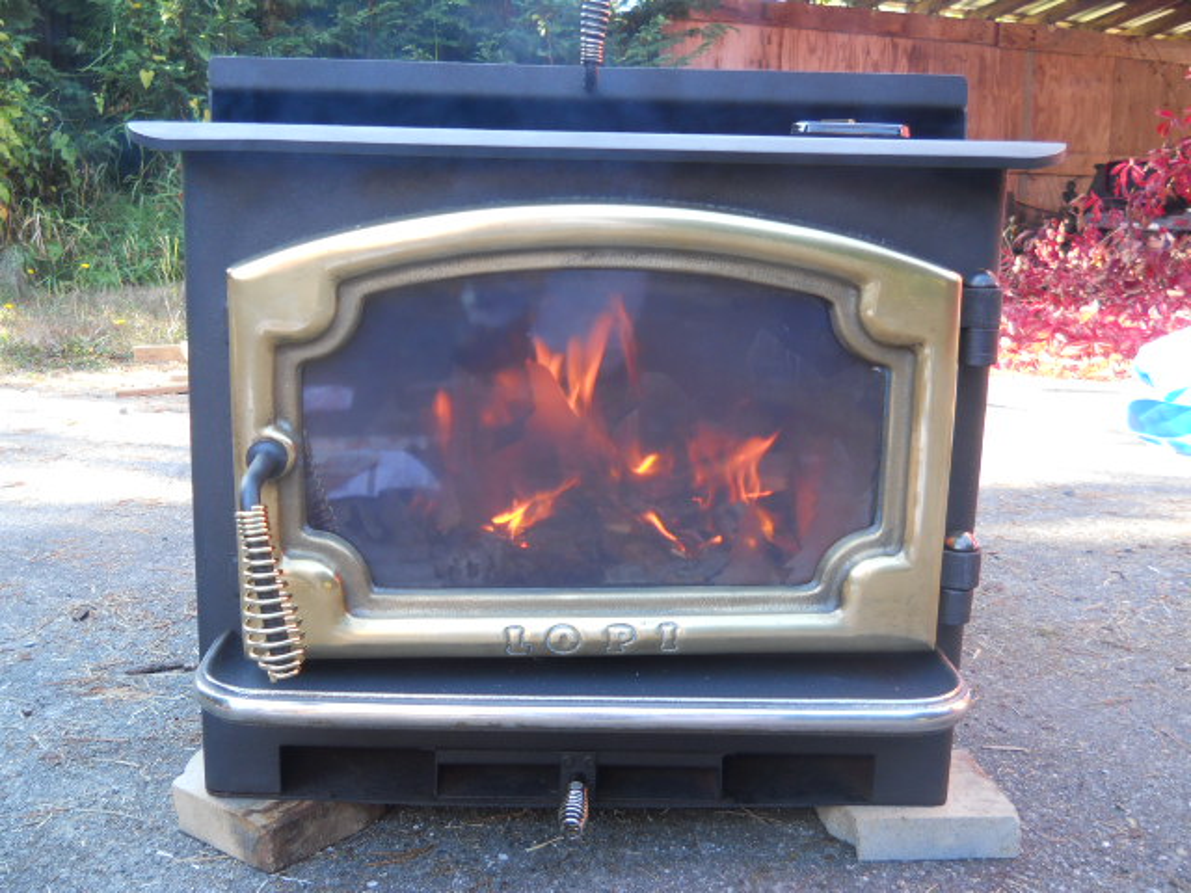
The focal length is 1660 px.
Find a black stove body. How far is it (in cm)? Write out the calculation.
Pixel: (579, 157)
Opposite edges: (557, 75), (609, 804)
Apparent size = sqrt((609 - 557)**2 + (804 - 75)**2) = 731 px
Real size ~ 55.1 cm
Distance from the camera = focal length * real size / apparent size = 1660 * 55.1 / 731 = 125.1 cm
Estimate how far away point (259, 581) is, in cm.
120.1
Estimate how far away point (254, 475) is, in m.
1.188
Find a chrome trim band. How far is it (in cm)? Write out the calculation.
Pixel: (575, 709)
Opposite edges: (201, 704), (961, 715)
Apparent size = sqrt((961 - 201)**2 + (715 - 704)**2) = 760 px
Real size ~ 54.8 cm
Distance from the camera = focal length * real size / apparent size = 1660 * 54.8 / 760 = 119.7 cm
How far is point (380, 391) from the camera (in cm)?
124.8
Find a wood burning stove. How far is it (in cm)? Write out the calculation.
Pixel: (587, 432)
Opposite edges: (200, 425), (981, 425)
Apparent size = 981 - 200 = 781 px
Real size ~ 59.0 cm
Distance from the camera = focal length * real size / apparent size = 1660 * 59.0 / 781 = 125.4 cm
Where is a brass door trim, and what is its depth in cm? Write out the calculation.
Pixel: (609, 618)
Opposite edges: (235, 400), (944, 462)
Apparent size = sqrt((944 - 235)**2 + (462 - 400)**2) = 712 px
Real size ~ 53.0 cm
Distance from the camera = focal length * real size / apparent size = 1660 * 53.0 / 712 = 123.6 cm
